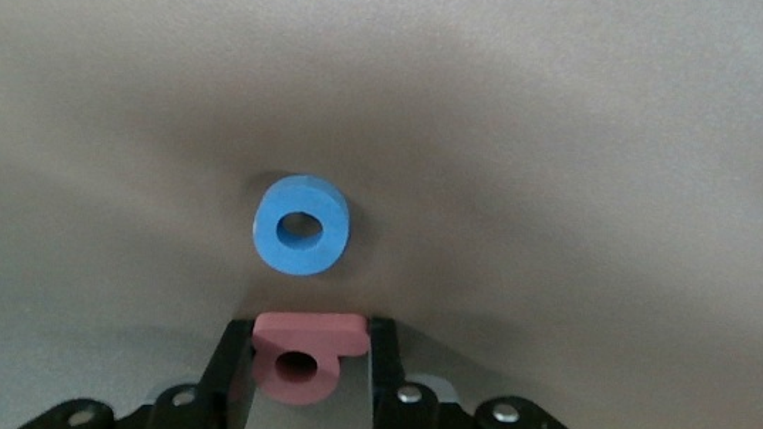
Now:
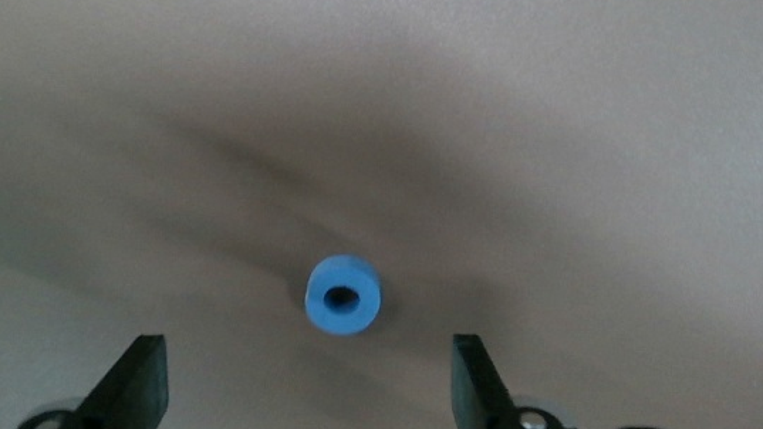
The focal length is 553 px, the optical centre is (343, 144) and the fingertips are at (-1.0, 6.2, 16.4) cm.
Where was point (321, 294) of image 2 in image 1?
[274, 220]
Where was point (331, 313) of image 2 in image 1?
[286, 247]
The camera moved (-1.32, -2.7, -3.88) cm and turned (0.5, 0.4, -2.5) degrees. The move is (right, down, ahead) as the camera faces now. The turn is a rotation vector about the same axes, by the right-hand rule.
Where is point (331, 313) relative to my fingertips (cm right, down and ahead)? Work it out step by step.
In image 1: (286, 247)
Lens distortion: small
Corrected for the turn = (286, 247) rotated by (-0.5, -0.4, 2.5) degrees = (277, 249)
Disparity in y = 249 - 313 = -64 px
Pixels from centre = 249 - 144 = 105 px
Depth = (focal length · move down - pixels from centre · move ahead) / disparity = (553 · (-2.7) - 105 · (-3.88)) / (-64) = (-1493.1 - (-407.4)) / (-64) = -1085.7 / (-64) = 17.0 cm
Right of the camera = (x - centre x) · depth / focal length = (331 - 343) · 17.0 / 553 = -0.4 cm
Down from the camera = (y - centre y) · depth / focal length = (313 - 144) · 17.0 / 553 = 5.2 cm
From the fingertips = (right, down, depth) - fingertips = (-0.4, 5.2, 17.0) - (-1.0, 6.2, 16.4) = (0.6, -1.0, 0.6) cm
Would closing now pinch that exact spot? maybe
